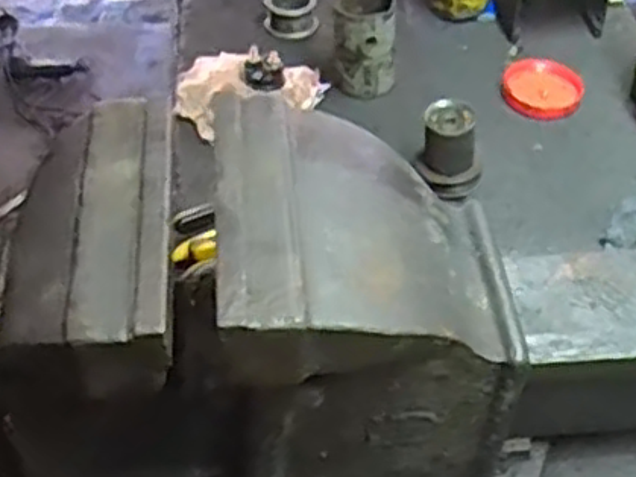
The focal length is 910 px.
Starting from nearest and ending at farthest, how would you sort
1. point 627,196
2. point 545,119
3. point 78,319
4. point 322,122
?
point 78,319
point 322,122
point 627,196
point 545,119

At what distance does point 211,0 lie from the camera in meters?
1.210

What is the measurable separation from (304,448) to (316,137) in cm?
20.4

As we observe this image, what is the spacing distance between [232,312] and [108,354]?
0.067 metres

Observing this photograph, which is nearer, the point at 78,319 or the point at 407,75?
the point at 78,319

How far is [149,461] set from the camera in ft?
2.068

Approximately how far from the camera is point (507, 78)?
3.434ft

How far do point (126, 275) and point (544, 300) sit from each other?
0.992 ft

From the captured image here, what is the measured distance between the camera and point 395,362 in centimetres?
53.2

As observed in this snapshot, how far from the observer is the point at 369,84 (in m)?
1.032

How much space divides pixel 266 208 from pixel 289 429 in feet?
0.452

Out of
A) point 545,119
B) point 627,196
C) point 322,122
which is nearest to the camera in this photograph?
point 322,122

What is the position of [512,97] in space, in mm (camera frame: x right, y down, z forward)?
(220, -158, 1027)

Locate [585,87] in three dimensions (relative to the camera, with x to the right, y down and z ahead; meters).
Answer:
(0.306, -0.172, 1.037)

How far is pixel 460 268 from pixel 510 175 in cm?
37.6

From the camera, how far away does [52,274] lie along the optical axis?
511 mm

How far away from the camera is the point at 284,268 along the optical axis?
501 millimetres

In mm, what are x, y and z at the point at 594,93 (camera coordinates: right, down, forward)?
(315, -165, 1031)

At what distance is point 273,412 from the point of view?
0.548 m

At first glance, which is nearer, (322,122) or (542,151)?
(322,122)

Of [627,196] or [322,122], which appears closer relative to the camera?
[322,122]

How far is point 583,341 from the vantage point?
614mm

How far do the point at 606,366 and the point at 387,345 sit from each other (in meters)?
0.192
